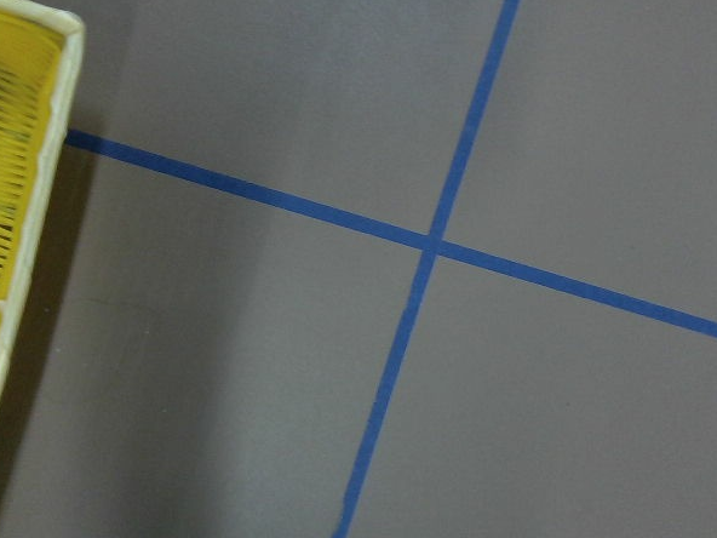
The range from the camera to pixel (712, 199) is 39.0 cm.
The range from the camera to pixel (97, 331) is 34.9 cm.
The range from the camera to pixel (173, 38) is 34.2 cm.
The range from the camera to pixel (621, 537) is 40.4 cm.
The range from the camera to pixel (189, 282) is 35.4 cm.
The range from the camera to pixel (660, 75) is 37.9 cm.
Pixel (307, 97) lies at roughly 35.4 cm from the camera.
